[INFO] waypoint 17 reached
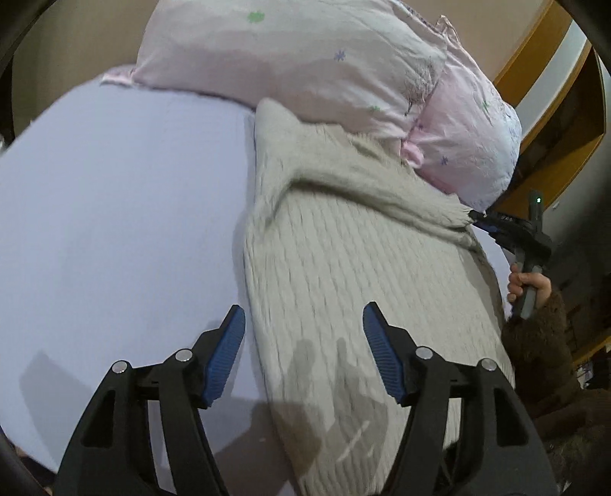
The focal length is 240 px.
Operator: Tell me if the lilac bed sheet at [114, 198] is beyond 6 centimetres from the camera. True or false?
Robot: True
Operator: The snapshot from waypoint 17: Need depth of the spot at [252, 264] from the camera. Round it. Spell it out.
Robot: Sixteen centimetres
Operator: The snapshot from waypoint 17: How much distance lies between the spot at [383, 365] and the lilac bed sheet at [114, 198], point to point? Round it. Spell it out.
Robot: Twenty-one centimetres
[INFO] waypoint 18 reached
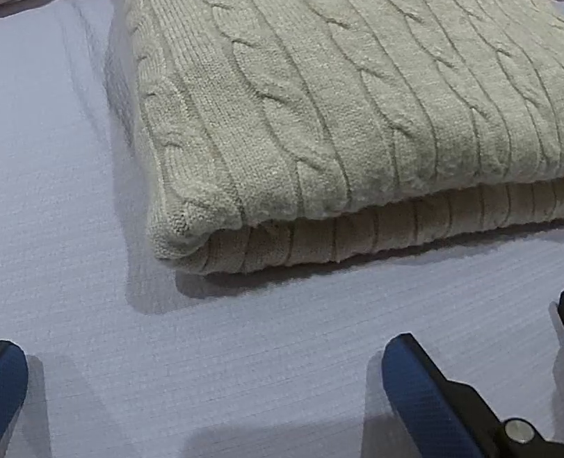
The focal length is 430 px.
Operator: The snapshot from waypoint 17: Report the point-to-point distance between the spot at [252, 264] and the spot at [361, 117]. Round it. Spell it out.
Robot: Thirty-two centimetres
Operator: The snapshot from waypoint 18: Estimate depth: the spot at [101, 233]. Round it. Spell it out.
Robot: Thirteen centimetres
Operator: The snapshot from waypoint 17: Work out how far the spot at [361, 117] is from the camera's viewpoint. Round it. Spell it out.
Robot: Thirty-four centimetres
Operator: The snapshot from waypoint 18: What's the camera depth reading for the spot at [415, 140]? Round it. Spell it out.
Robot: Eleven centimetres
